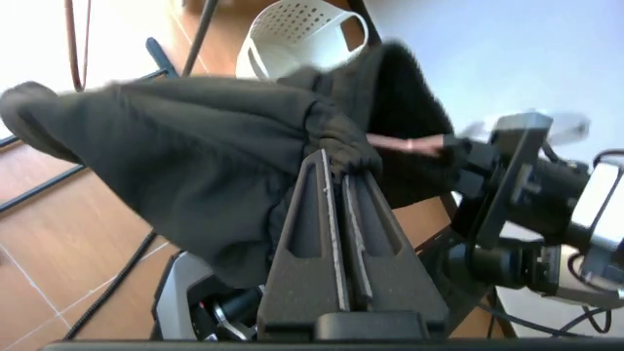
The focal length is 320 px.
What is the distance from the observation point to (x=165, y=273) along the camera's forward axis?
1015mm

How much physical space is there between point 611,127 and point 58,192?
1.769m

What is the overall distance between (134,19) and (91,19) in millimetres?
133

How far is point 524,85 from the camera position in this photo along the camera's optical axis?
3.678 feet

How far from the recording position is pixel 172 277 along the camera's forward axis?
1.003 meters

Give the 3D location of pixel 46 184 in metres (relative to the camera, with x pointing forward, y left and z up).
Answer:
(0.986, 0.818, -0.025)

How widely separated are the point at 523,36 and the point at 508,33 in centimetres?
4.7

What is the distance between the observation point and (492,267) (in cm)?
52.5

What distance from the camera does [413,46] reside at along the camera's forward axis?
1380 millimetres

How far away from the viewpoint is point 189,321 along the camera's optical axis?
37.89 inches

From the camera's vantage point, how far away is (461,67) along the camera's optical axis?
4.163ft

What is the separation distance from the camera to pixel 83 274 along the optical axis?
1049mm

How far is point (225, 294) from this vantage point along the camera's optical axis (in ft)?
3.392

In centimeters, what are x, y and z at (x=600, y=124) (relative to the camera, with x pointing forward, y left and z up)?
(100.7, -94.2, 16.9)

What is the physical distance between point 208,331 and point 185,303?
0.369 ft

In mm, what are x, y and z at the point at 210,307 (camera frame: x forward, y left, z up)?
(1023, 316, -424)

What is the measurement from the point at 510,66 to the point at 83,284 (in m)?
1.660

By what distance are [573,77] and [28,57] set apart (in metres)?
1.733
